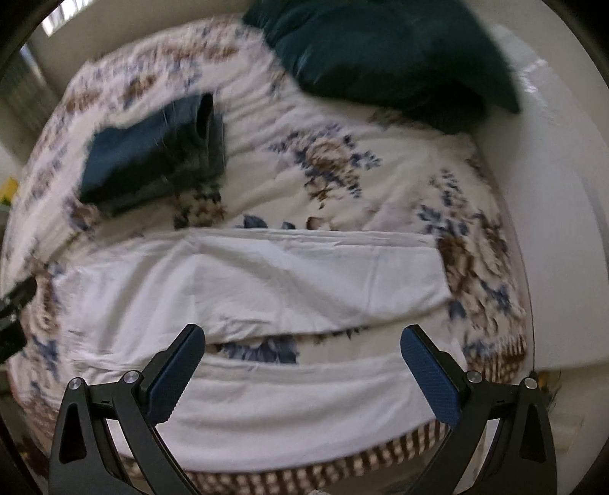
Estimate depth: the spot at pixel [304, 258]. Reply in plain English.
34.1 centimeters, roughly.
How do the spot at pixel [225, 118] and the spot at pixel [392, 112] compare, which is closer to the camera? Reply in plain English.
Pretty sure it's the spot at pixel [225, 118].
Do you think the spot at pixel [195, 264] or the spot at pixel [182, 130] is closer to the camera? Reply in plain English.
The spot at pixel [182, 130] is closest.
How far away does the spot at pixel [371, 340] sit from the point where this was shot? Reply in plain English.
Around 32.2 centimeters.
